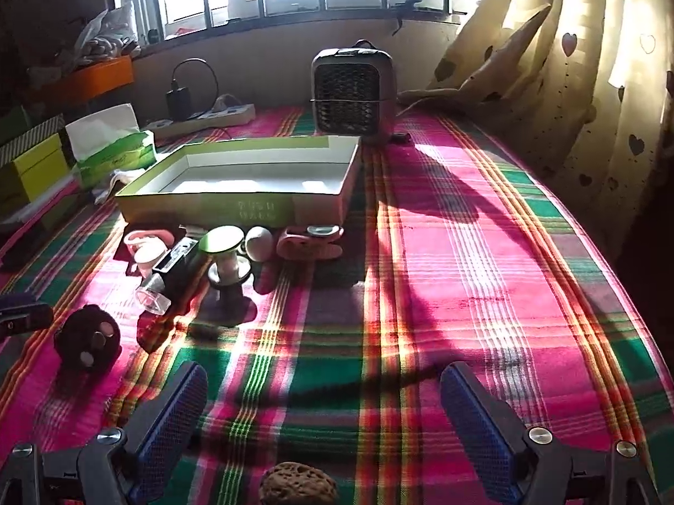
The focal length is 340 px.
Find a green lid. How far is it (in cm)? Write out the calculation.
Position in the image: (226, 238)
Endpoints: (199, 247), (242, 232)
Apparent size = sqrt((242 - 199)**2 + (247 - 232)**2) = 46 px
Actual size ~ 3.3 cm
Depth = focal length * actual size / apparent size = 340 * 3.3 / 46 = 24.4 cm
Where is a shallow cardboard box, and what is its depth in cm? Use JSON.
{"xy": [300, 180], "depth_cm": 35.5}
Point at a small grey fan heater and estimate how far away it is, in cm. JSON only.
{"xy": [351, 81], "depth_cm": 38.0}
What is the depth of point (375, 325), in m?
0.201
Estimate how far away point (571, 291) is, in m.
0.202
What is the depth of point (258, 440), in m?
0.148
